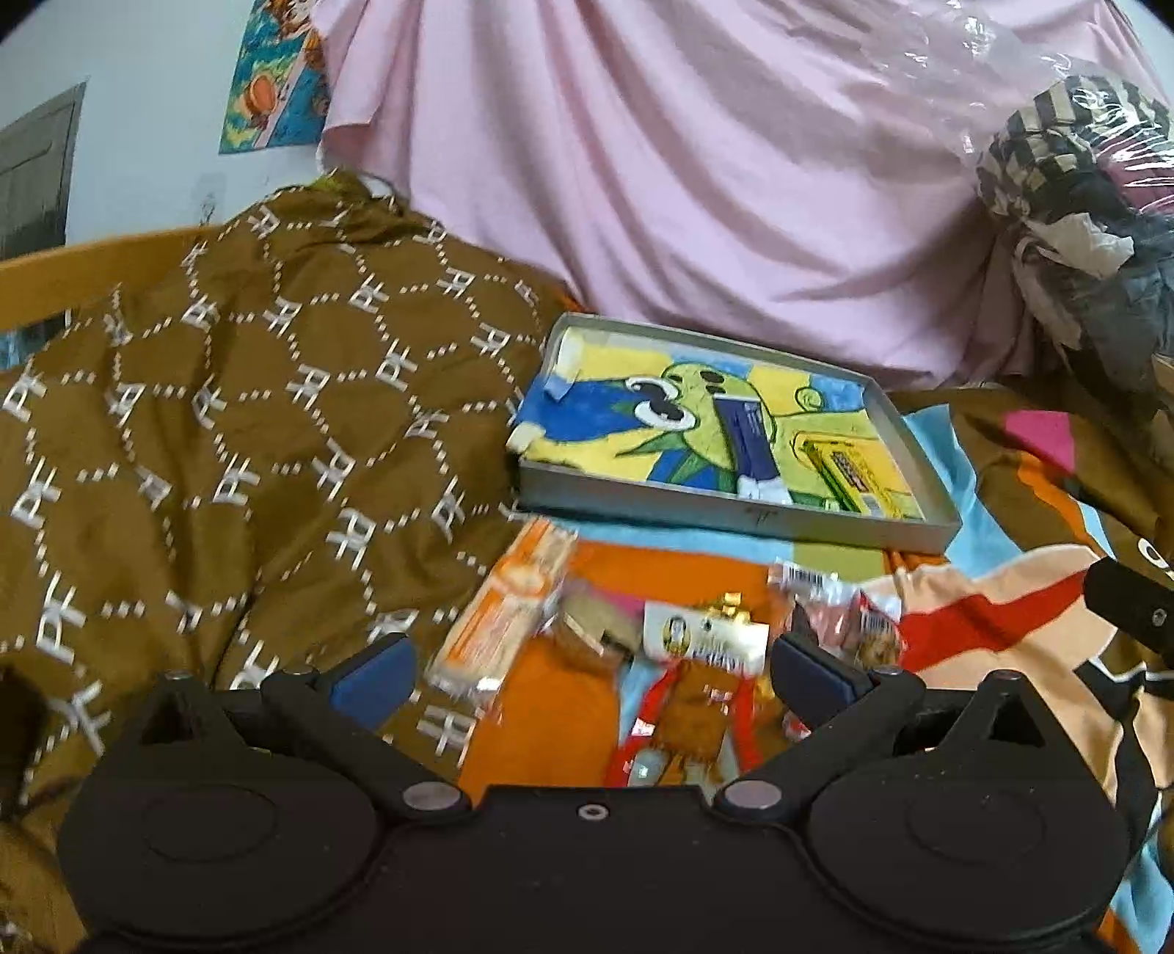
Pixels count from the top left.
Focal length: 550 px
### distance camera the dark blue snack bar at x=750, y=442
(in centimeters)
44.7 centimeters

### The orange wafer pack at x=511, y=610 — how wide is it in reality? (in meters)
0.037 meters

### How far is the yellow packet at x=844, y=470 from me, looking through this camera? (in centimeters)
43.2 centimeters

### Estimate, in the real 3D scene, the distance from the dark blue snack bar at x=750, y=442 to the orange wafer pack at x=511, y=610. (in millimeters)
265 millimeters

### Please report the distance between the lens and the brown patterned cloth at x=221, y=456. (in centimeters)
27.8 centimeters

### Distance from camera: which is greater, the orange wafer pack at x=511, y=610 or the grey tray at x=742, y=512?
the grey tray

